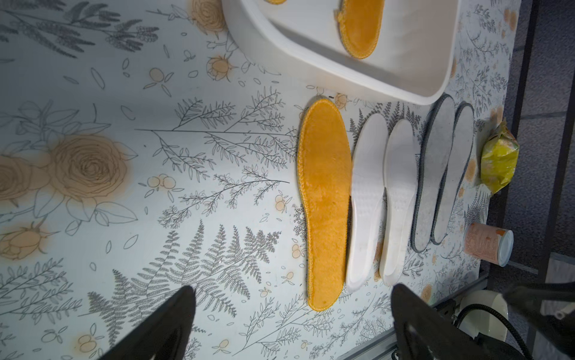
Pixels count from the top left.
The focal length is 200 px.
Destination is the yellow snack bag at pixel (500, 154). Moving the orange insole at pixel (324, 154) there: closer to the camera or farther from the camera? farther
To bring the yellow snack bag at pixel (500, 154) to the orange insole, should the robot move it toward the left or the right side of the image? left
